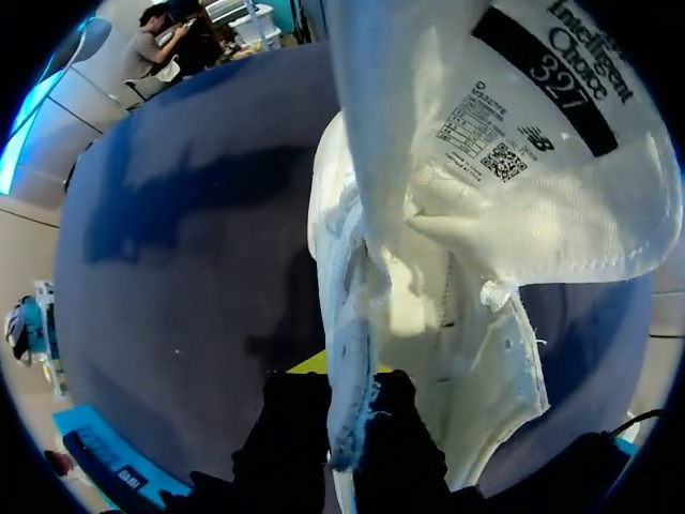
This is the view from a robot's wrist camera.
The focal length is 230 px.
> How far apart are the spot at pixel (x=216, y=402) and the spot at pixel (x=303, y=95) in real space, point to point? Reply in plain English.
Around 0.313 m.
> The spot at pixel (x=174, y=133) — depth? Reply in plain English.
Depth: 0.200 m.
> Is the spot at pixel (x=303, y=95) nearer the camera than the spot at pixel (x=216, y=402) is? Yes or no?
no
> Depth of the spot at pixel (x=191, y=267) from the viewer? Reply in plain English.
That's 0.174 m.
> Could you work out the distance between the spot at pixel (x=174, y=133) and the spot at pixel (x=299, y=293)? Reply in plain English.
Around 0.270 m, point to point.
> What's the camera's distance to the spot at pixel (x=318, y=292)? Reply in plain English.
That's 0.162 m.
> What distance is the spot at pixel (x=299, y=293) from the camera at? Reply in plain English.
The spot at pixel (x=299, y=293) sits about 0.164 m away.
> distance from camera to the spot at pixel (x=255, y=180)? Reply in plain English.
That's 0.178 m.
